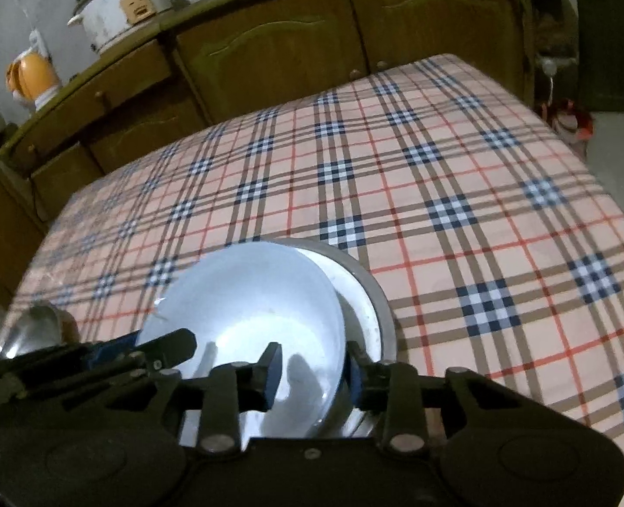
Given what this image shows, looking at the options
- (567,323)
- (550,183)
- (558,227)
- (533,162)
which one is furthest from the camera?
(533,162)

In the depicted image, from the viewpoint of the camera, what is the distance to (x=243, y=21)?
513 millimetres

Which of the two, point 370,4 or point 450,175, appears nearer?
point 450,175

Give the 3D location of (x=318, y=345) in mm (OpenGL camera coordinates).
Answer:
(3, -44, -152)

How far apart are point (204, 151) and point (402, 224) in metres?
0.354

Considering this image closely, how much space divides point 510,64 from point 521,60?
0.034 m

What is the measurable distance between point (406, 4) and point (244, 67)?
355 millimetres

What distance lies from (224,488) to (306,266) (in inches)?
4.38

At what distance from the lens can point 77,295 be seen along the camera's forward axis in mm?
351

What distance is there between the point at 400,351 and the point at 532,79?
0.754 meters

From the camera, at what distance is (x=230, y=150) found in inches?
18.03

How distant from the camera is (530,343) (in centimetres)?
17.1

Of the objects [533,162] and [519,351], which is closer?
[519,351]

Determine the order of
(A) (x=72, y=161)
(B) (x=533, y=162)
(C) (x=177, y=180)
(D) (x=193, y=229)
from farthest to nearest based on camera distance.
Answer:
(A) (x=72, y=161) > (C) (x=177, y=180) > (D) (x=193, y=229) > (B) (x=533, y=162)

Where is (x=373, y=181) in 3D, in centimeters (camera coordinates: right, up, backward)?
(6.2, 7.4, -32.4)

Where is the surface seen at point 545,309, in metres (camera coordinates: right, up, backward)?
(0.164, -0.036, -0.182)

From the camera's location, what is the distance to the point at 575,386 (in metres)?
0.141

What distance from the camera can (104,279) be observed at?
0.352 metres

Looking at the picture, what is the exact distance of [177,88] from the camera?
0.622 metres

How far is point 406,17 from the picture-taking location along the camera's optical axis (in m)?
0.491

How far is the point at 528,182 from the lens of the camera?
0.257m

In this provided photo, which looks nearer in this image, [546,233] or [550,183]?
[546,233]

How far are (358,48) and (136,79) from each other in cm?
48.0
